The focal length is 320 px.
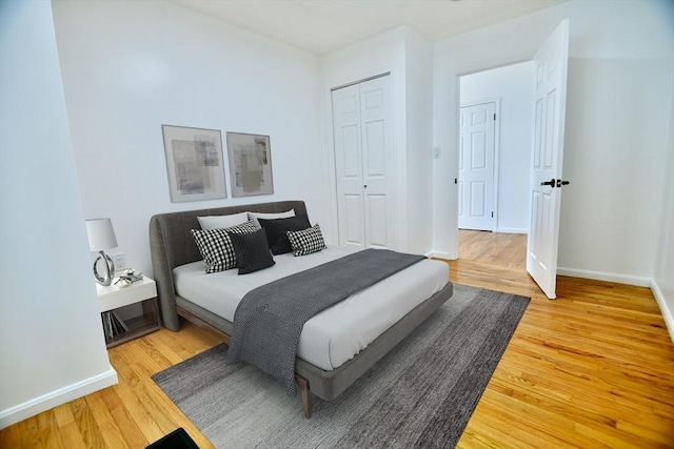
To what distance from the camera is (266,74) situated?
3.59m

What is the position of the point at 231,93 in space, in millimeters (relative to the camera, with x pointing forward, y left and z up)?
(3258, 1094, 1360)

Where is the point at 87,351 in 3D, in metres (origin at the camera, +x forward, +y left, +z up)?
(1.82, 1.44, -0.74)

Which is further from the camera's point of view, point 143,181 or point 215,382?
point 143,181

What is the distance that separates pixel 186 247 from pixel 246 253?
0.69 m

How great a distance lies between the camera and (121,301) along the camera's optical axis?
2.26 meters

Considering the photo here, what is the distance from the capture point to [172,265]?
2598mm

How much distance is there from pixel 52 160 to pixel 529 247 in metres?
4.08

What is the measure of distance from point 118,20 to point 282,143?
5.99 feet

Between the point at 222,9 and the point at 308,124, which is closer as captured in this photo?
the point at 222,9

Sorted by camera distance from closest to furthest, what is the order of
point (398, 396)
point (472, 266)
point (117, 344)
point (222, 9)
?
point (398, 396), point (117, 344), point (222, 9), point (472, 266)

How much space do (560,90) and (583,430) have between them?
2.39 m

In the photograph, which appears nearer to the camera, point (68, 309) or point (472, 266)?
point (68, 309)

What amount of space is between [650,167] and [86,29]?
478 centimetres

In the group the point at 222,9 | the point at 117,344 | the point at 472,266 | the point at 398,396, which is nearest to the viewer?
the point at 398,396

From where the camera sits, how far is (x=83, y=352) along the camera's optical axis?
180cm

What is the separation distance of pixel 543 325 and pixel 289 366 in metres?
1.96

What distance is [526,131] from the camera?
5316 mm

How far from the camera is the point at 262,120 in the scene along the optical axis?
358cm

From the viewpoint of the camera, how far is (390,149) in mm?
3773

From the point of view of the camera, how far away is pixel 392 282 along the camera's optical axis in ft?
6.91

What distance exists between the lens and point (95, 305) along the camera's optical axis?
184 centimetres

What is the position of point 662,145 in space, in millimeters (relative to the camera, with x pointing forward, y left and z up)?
(2760, -2853, 691)
